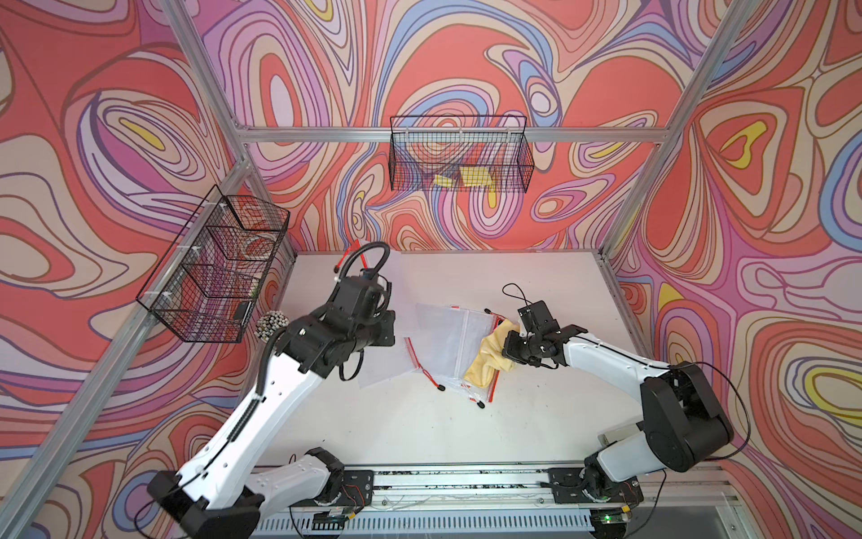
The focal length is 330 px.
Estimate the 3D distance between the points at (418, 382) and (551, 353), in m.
0.404
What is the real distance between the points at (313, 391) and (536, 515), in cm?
59.3
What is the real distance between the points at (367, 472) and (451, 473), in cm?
19.7
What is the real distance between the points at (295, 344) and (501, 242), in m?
0.940
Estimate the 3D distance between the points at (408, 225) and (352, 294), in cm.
71.6
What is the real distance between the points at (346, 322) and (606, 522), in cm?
72.5
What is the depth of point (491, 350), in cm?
90.7
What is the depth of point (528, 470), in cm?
78.5
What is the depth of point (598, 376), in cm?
58.1
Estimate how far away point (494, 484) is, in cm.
76.6
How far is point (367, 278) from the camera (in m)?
0.599
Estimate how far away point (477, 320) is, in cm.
103.3
